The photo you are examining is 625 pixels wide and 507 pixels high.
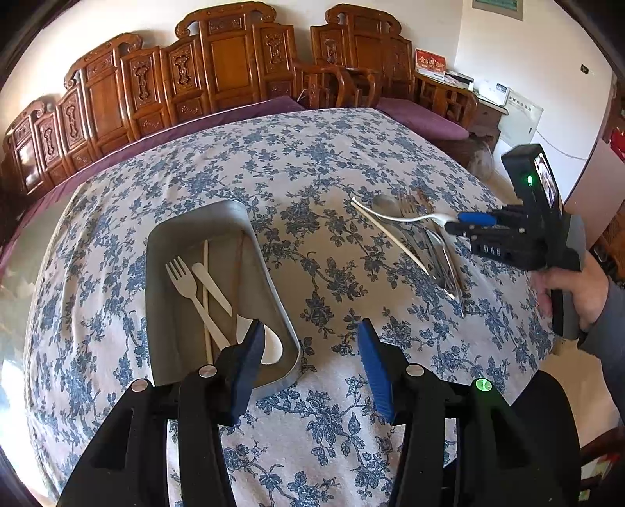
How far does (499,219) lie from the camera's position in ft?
0.74

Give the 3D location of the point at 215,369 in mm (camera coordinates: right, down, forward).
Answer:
(-37, 39, 79)

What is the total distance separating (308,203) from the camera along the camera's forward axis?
34.1 cm

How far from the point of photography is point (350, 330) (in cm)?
23.0

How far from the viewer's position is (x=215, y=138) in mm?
501

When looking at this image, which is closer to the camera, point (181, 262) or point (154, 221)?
point (181, 262)

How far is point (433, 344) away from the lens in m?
0.22

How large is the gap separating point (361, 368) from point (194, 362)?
6.42 inches

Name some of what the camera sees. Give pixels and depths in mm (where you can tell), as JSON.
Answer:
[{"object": "white fork", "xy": [183, 281], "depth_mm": 244}, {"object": "grey tray", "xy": [260, 294], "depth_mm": 254}, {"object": "white spoon", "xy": [271, 344]}, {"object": "white knife", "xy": [213, 286], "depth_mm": 247}]

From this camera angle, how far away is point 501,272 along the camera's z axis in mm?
278

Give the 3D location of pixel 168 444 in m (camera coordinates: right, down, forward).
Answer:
(-0.136, 0.170, 0.149)

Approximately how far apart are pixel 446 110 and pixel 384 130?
958 millimetres

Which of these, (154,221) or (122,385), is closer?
(122,385)

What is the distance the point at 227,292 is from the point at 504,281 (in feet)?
1.23

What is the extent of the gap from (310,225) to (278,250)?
0.06 meters

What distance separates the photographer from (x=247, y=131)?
52.3 centimetres

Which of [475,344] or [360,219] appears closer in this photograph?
[475,344]

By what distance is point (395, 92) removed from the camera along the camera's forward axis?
3.935 ft
